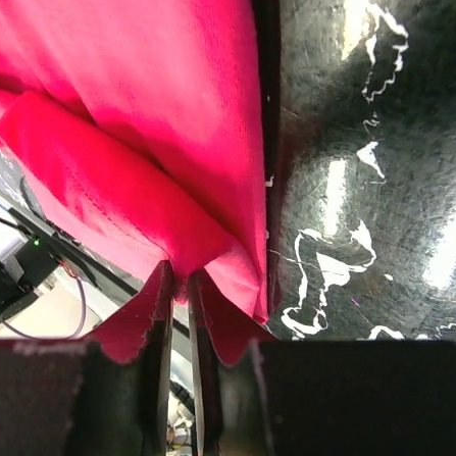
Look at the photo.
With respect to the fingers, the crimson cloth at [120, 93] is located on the left.
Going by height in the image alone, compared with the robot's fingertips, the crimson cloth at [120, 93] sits higher.
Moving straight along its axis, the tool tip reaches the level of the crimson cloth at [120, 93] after 0.04 meters.
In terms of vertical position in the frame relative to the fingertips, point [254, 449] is further down.
